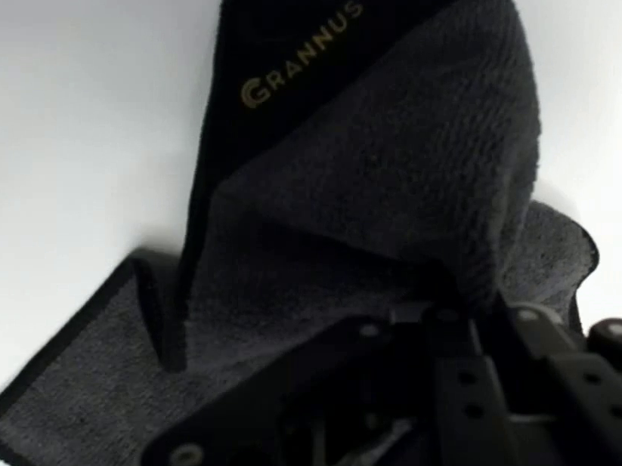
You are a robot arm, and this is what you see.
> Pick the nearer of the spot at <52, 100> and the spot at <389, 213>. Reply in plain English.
That would be the spot at <389, 213>.
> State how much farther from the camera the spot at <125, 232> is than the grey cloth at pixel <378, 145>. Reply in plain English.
Around 0.070 meters deeper.
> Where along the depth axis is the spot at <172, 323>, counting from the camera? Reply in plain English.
The depth is 0.214 meters.
